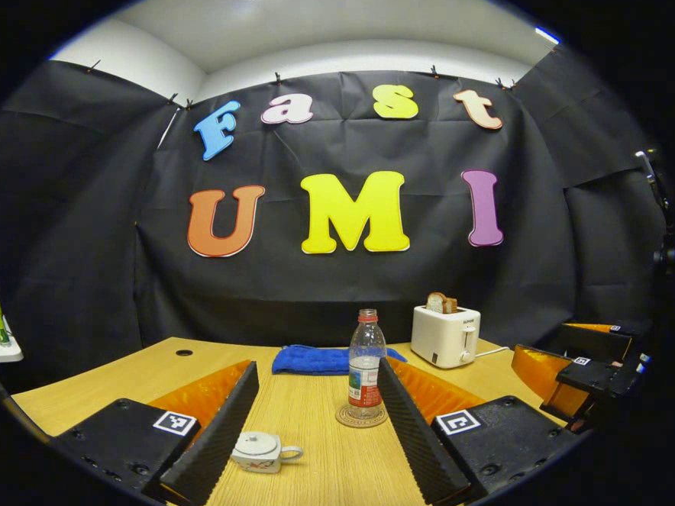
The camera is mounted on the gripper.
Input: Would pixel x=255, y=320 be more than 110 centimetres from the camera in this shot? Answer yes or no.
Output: no
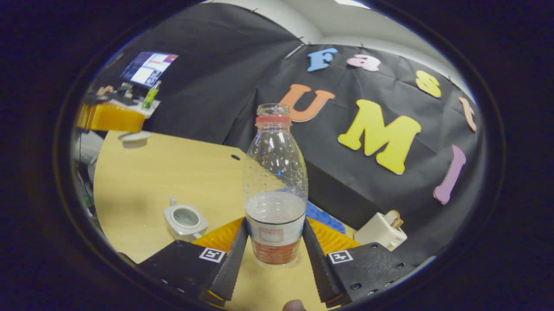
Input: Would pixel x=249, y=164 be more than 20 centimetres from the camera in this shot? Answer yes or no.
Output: no
